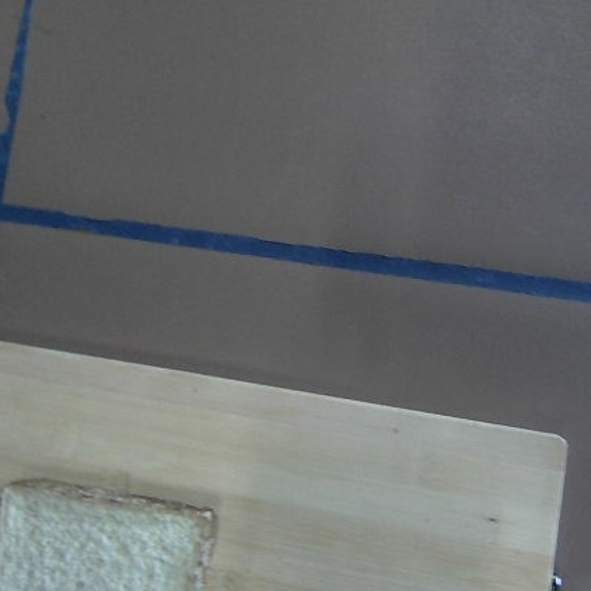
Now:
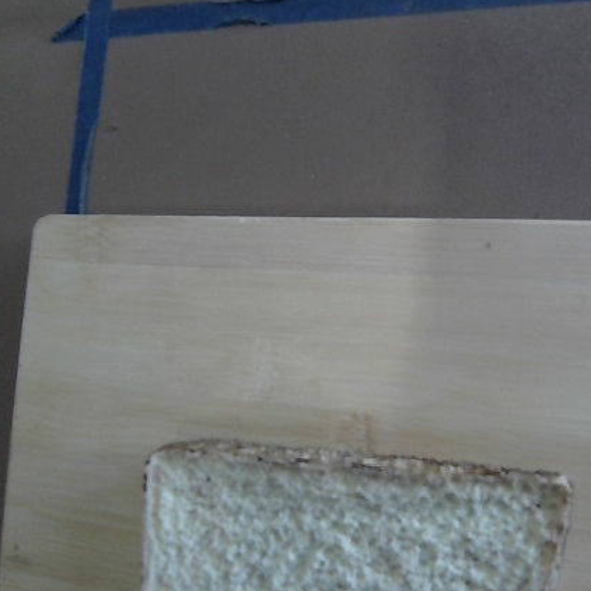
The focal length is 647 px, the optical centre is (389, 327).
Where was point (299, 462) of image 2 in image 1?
[83, 497]
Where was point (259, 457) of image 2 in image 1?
[63, 492]
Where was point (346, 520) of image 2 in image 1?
[105, 527]
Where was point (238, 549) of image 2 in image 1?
[49, 539]
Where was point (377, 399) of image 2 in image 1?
[132, 464]
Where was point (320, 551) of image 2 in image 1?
[91, 542]
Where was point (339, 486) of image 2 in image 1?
[103, 510]
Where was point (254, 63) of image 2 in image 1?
[87, 257]
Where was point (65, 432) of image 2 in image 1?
out of view
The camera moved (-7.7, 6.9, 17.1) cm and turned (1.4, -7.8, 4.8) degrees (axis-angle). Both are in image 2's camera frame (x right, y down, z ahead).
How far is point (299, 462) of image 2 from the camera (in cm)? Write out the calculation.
Same point in image 1: (83, 497)
Lens distortion: small
With the camera's turn undone = (83, 497) rotated by (-1.4, 7.8, -4.8) degrees = (198, 525)
Disparity in x = 198 - 299 = -101 px
Pixels from centre = 198 - 389 = -191 px
Depth = (focal length * move right - pixels from centre * move ahead) / disparity = (647 * (-7.7) - (-191) * 17.1) / (-101) = (-4981.9 - (-3266.1)) / (-101) = -1715.8 / (-101) = 17.0 cm
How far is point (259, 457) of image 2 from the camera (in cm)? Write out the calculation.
Same point in image 1: (63, 492)
Lens distortion: small
With the camera's turn undone = (63, 492) rotated by (-1.4, 7.8, -4.8) degrees = (180, 521)
Disparity in x = 180 - 259 = -79 px
Pixels from centre = 180 - 389 = -209 px
Depth = (focal length * move right - pixels from centre * move ahead) / disparity = (647 * (-7.7) - (-209) * 17.1) / (-79) = (-4981.9 - (-3573.9)) / (-79) = -1408 / (-79) = 17.8 cm
